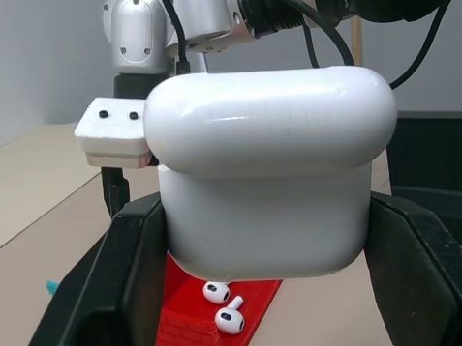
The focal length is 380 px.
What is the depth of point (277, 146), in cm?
7.3
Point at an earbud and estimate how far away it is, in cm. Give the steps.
Pixel: (230, 320)
Opposite edges: (216, 315), (241, 315)
Size in the image = 241 - 216 = 25 px
Real size ≈ 1.5 cm
Distance = focal length * real size / size in the image = 380 * 1.5 / 25 = 22.8 cm
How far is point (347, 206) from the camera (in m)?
0.087
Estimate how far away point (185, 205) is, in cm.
8.7
